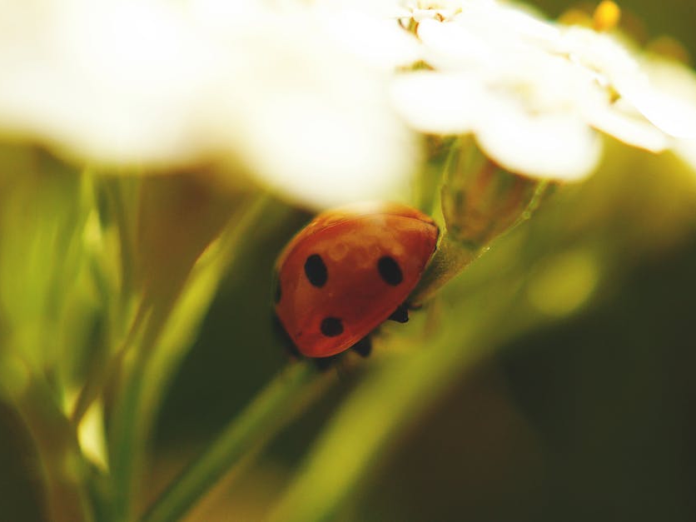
Please report the distance between the lens and the ladybug shell. Report lengths in centimetres. Return JSON. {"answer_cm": 4.1}
What depth does the camera see the white flower petal near (326, 153) at in centimetres? Return JSON. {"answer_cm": 4.7}
In the actual world, point (14, 310) is how far from the thin green stalk near (169, 354) in centimetres? Return JSON. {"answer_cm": 0.6}
